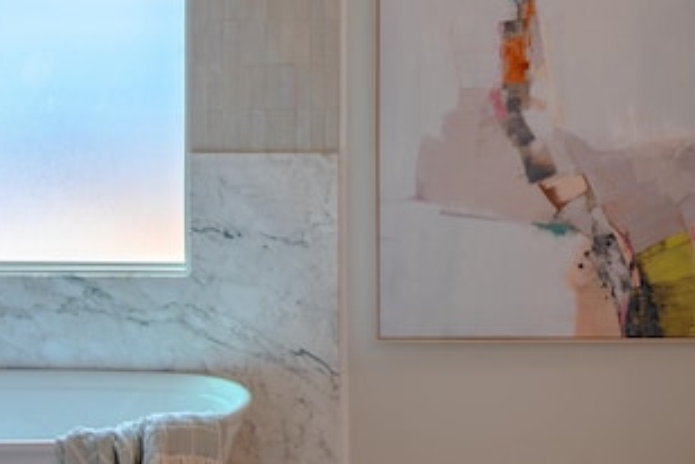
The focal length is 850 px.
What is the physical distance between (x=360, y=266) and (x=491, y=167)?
55cm

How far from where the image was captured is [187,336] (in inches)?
116

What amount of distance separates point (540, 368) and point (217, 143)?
1300 mm

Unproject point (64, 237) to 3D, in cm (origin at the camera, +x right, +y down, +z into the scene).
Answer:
(-96, 1, 312)

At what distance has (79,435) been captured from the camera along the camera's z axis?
7.47ft

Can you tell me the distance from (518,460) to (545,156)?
100 centimetres

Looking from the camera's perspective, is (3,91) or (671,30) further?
(3,91)

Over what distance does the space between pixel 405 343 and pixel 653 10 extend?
1347 millimetres

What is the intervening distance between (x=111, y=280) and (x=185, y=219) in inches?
12.3

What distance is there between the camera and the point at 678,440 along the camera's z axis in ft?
8.91

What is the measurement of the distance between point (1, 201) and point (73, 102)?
16.7 inches

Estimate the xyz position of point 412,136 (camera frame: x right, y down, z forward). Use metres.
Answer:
(0.21, -0.31, 2.74)

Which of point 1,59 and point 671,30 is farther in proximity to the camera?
point 1,59

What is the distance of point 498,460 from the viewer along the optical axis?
9.22 ft

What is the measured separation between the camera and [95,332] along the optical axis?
3.00 meters

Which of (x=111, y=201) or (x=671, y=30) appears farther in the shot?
(x=111, y=201)

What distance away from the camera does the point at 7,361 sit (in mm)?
3061

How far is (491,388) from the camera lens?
280cm

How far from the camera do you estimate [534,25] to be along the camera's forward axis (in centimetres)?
264

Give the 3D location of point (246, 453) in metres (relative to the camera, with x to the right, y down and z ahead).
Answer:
(-0.32, 0.72, 2.92)

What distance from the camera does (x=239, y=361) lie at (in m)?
2.91
